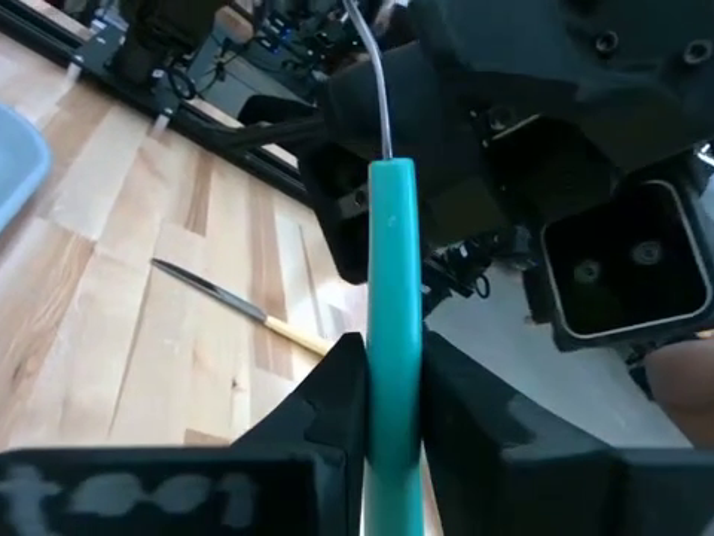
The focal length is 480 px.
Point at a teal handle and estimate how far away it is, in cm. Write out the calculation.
Pixel: (393, 468)
Edge pixels: (368, 346), (421, 346)
Apparent size = 421 - 368 = 53 px
True size ≈ 1.0 cm
Depth = focal length × true size / apparent size = 480 × 1.0 / 53 = 9.1 cm
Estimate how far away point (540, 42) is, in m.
0.093
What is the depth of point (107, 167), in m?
0.460
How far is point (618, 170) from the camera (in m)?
0.148
